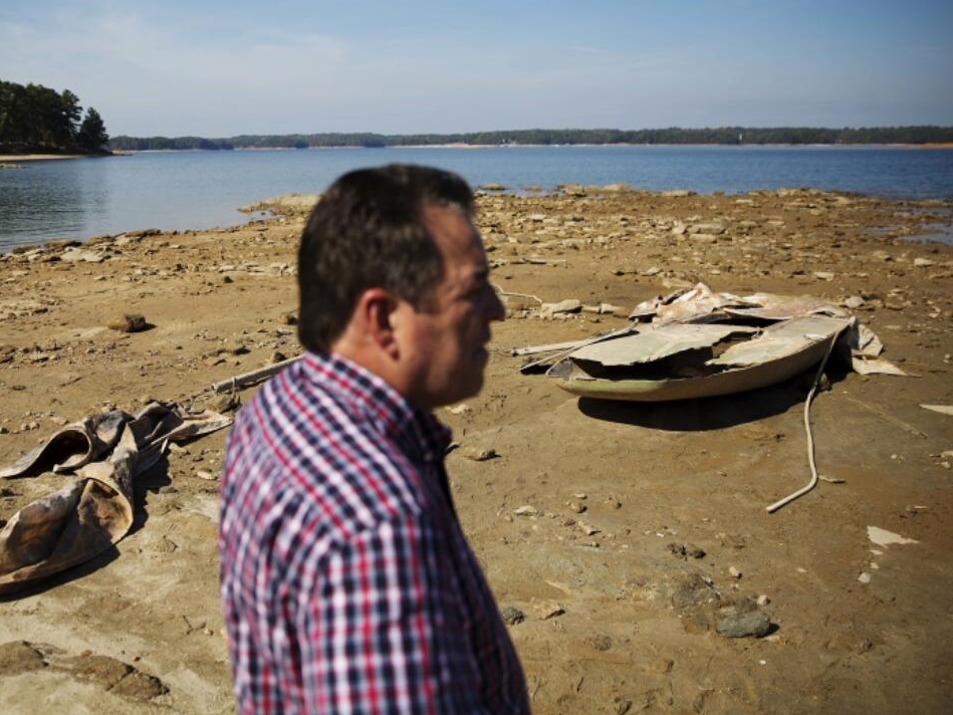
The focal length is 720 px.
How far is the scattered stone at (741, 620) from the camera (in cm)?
327.3
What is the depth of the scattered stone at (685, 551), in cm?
390.8
